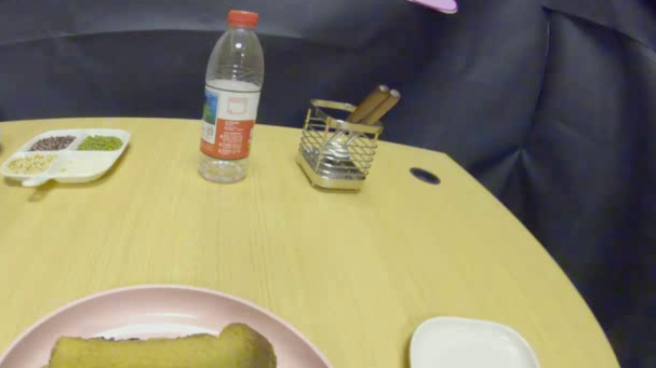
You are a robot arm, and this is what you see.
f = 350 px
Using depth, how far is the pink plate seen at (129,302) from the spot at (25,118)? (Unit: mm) 693
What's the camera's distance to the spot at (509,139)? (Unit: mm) 924
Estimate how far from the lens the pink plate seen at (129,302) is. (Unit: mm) 185
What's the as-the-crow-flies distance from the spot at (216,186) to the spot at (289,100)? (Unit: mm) 422
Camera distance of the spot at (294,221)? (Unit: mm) 376
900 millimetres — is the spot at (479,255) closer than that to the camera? Yes.
